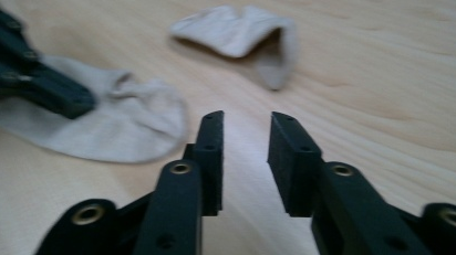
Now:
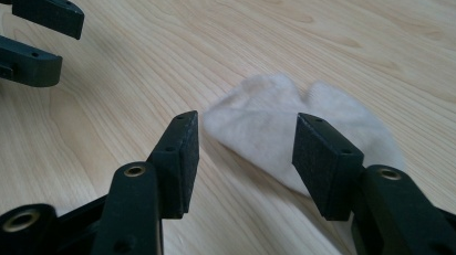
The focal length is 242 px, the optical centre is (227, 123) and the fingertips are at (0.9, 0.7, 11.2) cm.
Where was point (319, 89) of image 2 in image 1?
[249, 8]
